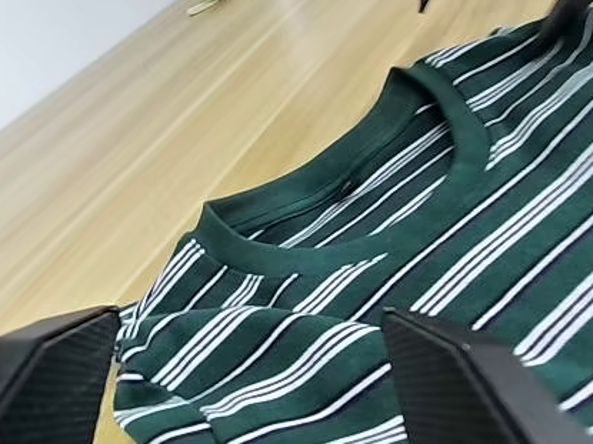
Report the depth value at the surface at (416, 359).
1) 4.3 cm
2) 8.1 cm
2)
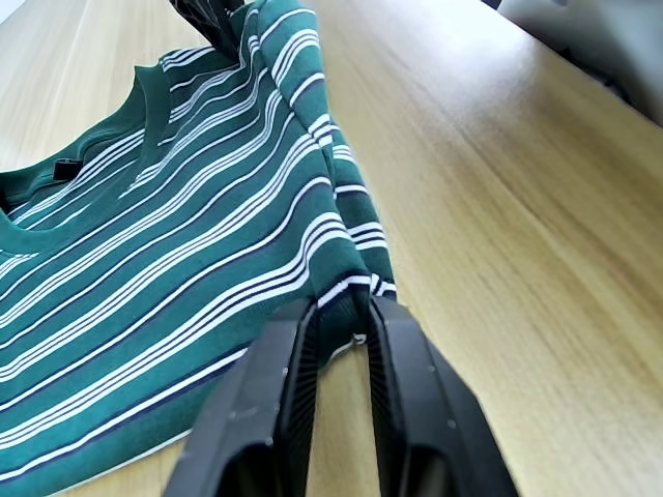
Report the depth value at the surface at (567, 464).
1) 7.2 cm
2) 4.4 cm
1)
